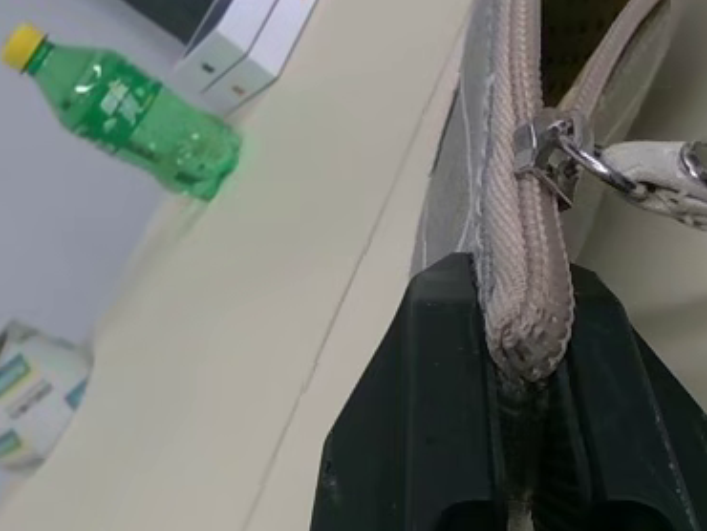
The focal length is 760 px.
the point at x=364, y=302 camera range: 11.1 inches
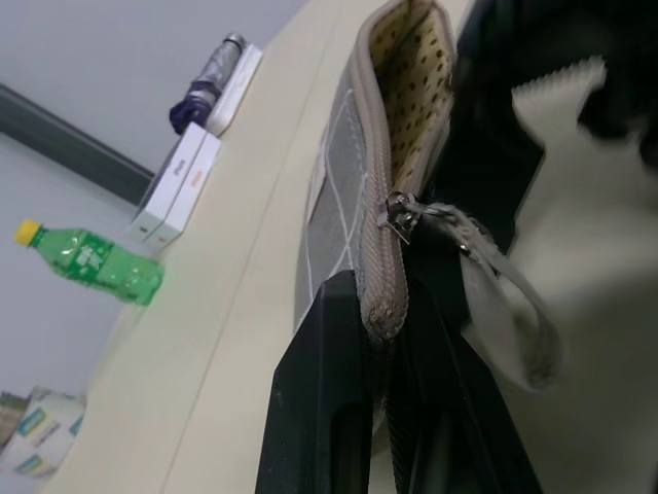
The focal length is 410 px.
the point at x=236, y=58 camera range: 27.2 inches
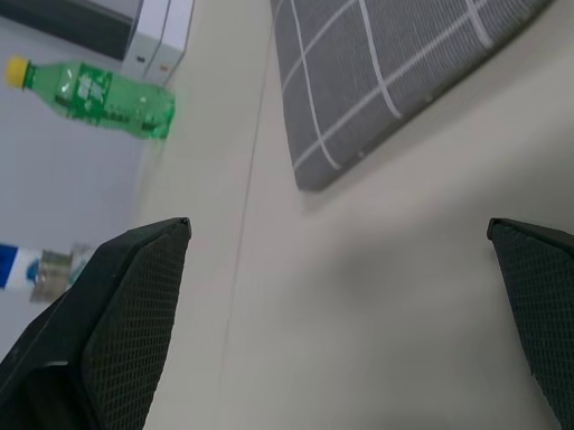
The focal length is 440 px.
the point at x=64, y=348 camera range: 2.3 inches
